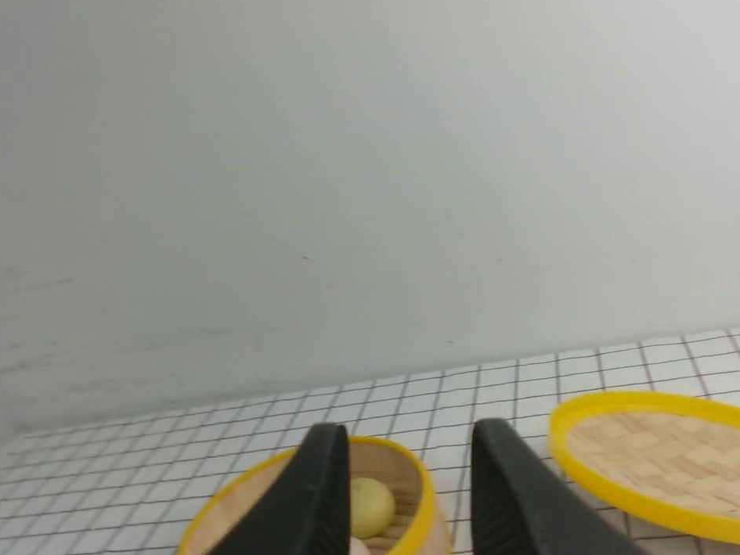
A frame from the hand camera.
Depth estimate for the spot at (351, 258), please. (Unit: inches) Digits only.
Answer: 34.8
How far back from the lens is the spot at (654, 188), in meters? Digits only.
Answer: 0.767
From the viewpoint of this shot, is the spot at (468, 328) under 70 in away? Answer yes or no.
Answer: Yes.
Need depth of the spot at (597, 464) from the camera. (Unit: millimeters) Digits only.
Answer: 552
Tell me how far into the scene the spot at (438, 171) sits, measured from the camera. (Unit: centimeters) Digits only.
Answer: 81.5
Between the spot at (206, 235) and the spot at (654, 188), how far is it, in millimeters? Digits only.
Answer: 541
